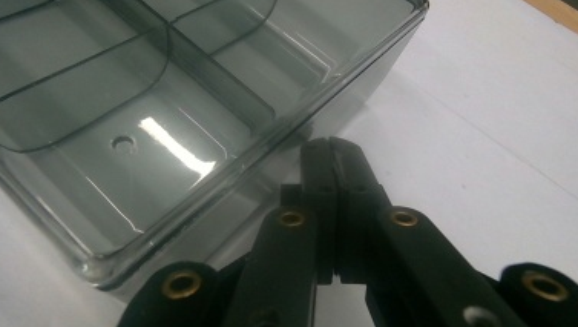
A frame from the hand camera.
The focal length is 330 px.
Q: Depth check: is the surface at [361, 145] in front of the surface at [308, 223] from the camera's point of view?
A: no
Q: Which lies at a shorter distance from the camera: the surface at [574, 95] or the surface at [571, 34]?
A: the surface at [574, 95]
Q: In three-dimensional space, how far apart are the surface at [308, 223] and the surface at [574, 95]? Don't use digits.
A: twenty-one centimetres
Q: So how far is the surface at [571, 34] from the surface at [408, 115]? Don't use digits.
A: eighteen centimetres
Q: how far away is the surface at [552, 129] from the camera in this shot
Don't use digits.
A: seventeen centimetres
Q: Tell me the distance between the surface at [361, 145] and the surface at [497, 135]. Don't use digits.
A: seven centimetres
